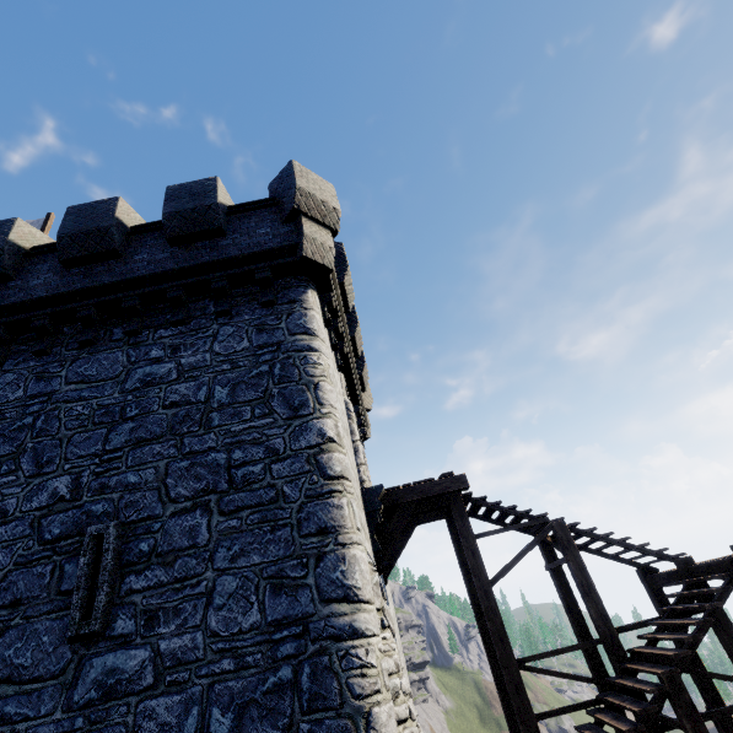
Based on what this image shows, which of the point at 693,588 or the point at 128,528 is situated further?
the point at 693,588

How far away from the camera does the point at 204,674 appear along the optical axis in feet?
16.9

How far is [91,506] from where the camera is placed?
261 inches

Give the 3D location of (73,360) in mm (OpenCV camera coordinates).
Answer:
(-6290, -129, 8475)

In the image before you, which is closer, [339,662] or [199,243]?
[339,662]

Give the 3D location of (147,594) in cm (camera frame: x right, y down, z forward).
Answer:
(-323, 338, 577)

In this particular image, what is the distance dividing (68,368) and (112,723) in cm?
642

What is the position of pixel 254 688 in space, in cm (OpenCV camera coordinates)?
(-145, 417, 503)

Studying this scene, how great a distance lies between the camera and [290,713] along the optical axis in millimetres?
4850

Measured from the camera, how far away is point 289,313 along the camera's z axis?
8613 millimetres

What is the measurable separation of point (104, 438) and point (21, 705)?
3823 millimetres

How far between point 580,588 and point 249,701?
771cm

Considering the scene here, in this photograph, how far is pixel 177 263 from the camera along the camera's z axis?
9.16m

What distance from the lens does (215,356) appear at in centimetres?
815

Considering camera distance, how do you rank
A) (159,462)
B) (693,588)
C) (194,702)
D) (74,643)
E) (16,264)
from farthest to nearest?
(16,264), (693,588), (159,462), (74,643), (194,702)

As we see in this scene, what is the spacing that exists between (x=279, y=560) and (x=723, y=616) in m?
9.71

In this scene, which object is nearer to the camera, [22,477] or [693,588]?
[22,477]

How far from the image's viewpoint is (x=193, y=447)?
704cm

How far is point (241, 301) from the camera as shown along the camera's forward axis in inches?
353

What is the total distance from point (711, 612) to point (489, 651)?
4.95 meters

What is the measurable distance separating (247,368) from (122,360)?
2814 mm

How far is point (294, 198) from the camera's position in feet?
30.8

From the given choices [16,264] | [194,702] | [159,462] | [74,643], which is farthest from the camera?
[16,264]
